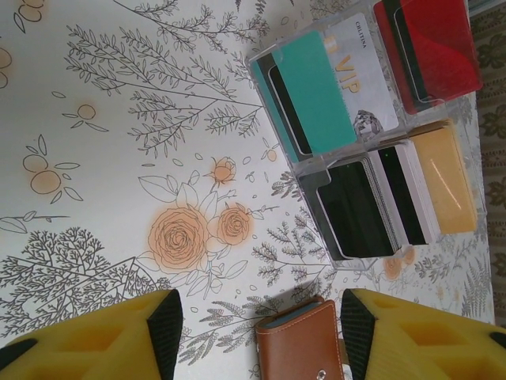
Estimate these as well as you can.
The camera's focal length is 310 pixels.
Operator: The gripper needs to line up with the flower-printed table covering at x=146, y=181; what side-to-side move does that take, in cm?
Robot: left 6.7 cm
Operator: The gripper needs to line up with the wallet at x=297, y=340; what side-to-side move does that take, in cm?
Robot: right 2.8 cm
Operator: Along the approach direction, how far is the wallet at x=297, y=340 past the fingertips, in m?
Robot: 0.084 m
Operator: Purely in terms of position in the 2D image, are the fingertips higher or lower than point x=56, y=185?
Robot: lower
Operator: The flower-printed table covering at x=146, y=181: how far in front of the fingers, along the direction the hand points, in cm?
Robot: 9.7 cm
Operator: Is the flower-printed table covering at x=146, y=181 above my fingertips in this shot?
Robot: yes
